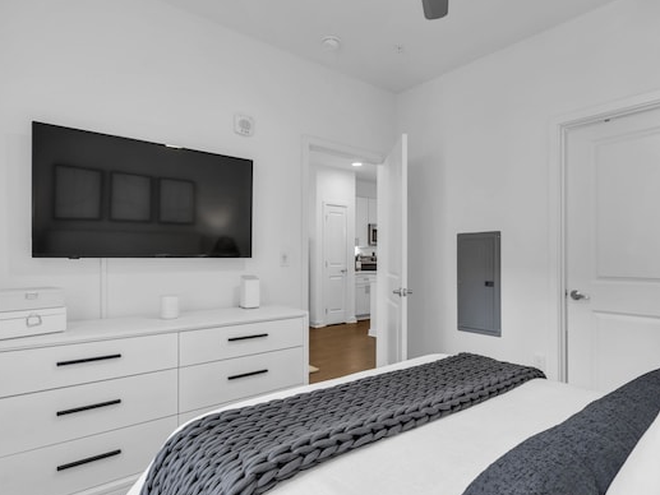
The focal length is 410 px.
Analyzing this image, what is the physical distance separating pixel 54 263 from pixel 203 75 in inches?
58.2

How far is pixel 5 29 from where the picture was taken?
2.21 m

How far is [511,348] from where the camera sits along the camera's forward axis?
2.95 metres

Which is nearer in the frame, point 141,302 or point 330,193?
point 141,302

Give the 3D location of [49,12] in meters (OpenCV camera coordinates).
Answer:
(-1.48, -1.25, 2.31)

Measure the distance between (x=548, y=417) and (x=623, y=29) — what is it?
8.11 ft

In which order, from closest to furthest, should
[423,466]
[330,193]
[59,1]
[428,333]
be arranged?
[423,466] → [59,1] → [428,333] → [330,193]

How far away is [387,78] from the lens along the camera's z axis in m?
3.61

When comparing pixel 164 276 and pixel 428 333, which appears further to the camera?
pixel 428 333

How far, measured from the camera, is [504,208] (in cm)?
301

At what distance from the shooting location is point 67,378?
188 centimetres

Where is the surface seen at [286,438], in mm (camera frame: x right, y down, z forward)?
(-106, 479, 1024)

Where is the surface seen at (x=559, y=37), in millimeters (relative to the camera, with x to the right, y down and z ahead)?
(1576, -1435, 2699)

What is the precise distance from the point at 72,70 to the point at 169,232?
999 mm

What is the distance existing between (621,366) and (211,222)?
9.10 ft

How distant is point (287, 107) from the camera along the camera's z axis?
3.22 metres

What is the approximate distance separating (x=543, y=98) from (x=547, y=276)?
1256 millimetres

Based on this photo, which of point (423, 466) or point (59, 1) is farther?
point (59, 1)

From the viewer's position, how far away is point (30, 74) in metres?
2.26

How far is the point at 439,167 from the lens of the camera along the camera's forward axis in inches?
138

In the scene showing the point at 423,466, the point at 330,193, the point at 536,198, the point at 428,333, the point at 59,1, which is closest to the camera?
the point at 423,466

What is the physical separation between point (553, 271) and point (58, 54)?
10.6 ft

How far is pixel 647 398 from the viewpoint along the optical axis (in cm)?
95
